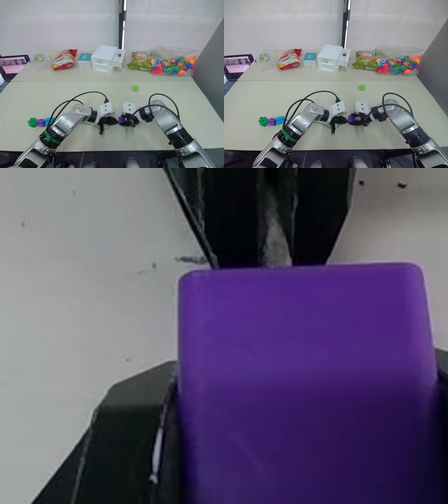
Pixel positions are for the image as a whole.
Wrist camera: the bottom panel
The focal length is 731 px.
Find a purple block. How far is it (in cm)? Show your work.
Location: (306, 413)
Edges: (179, 401), (438, 388)
Size in the image = sqrt((438 - 179)**2 + (401 - 388)**2) = 259 px
True size ~ 2.9 cm
Depth = focal length * true size / size in the image = 731 * 2.9 / 259 = 8.2 cm
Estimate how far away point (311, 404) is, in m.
0.078
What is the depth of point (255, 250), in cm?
9.5
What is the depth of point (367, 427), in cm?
7.7
